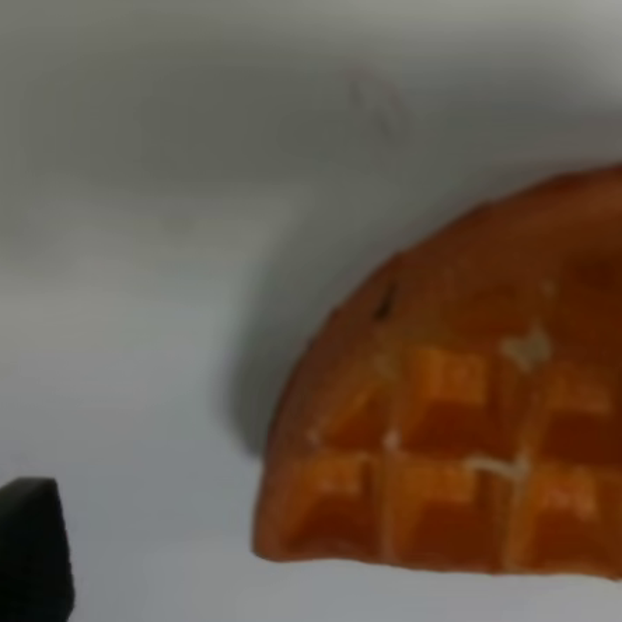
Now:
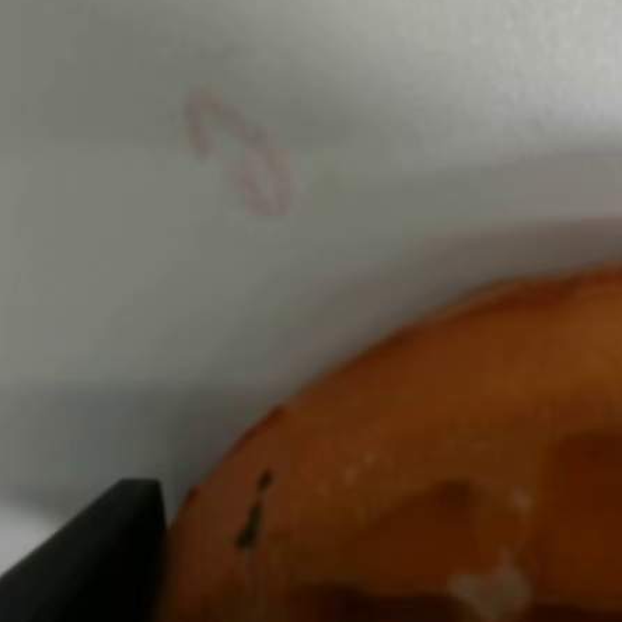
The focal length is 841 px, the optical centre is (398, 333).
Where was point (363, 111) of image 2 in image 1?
[455, 66]
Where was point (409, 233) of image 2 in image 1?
[481, 148]
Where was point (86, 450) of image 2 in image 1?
[257, 305]
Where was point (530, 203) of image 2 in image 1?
[560, 128]
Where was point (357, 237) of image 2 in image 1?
[447, 151]
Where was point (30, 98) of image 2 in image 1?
[248, 59]
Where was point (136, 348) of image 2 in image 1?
[298, 228]
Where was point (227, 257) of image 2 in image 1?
[362, 164]
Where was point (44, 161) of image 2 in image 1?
[253, 100]
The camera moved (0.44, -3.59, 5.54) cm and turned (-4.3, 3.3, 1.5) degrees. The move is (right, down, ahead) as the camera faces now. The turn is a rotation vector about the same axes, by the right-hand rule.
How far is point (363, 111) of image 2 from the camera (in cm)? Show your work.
In image 1: (455, 66)
Lens distortion: small
Without the rotation = (455, 66) rotated by (4.3, -3.3, -1.5) degrees = (399, -6)
Shift in y = -6 - 111 = -117 px
Pixels from centre = -6 - 333 = -339 px
Depth = (focal length * move down - pixels from centre * move ahead) / shift = (841 * (-3.59) - (-339) * 5.54) / (-117) = (-3019.19 - (-1878.06)) / (-117) = -1141.13 / (-117) = 9.8 cm
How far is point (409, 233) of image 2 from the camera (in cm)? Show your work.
In image 1: (481, 148)
Lens distortion: small
Without the rotation = (481, 148) rotated by (4.3, -3.3, -1.5) degrees = (428, 80)
Shift in y = 80 - 233 = -153 px
Pixels from centre = 80 - 333 = -253 px
Depth = (focal length * move down - pixels from centre * move ahead) / shift = (841 * (-3.59) - (-253) * 5.54) / (-153) = (-3019.19 - (-1401.62)) / (-153) = -1617.57 / (-153) = 10.6 cm
